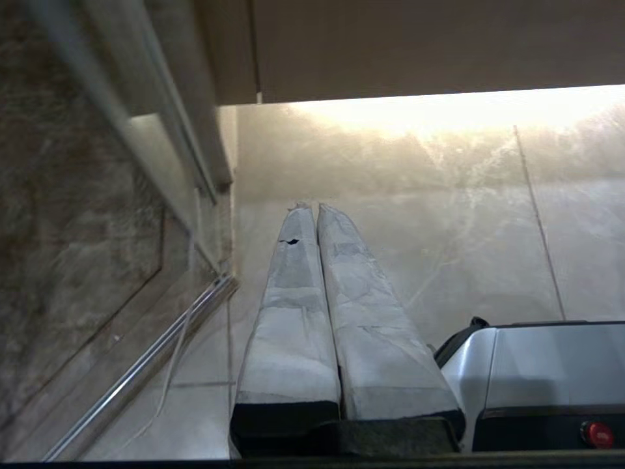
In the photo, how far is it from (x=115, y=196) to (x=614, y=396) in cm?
80.0

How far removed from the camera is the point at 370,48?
0.55m

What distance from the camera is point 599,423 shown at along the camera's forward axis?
1.591 feet

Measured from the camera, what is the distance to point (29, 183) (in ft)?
2.48

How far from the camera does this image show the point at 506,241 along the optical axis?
0.82 metres

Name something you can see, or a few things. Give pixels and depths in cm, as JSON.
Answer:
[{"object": "pale floor tiles", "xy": [446, 215], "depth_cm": 83.1}]

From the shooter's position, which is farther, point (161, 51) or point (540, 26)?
point (540, 26)

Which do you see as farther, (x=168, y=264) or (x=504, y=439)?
(x=168, y=264)

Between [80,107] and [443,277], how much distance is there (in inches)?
30.41

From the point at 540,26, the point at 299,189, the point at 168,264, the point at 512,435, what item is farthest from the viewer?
the point at 299,189

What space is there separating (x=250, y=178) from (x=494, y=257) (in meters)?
0.48

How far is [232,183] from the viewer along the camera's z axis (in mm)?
782

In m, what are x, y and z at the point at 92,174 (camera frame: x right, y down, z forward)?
(-0.424, -0.114, 0.776)

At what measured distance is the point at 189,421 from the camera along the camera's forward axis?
657 millimetres

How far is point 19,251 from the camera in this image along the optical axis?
708mm

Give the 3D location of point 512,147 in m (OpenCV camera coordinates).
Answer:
(0.398, -0.174, 0.889)

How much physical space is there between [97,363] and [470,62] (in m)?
0.72

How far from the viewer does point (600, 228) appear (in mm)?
841
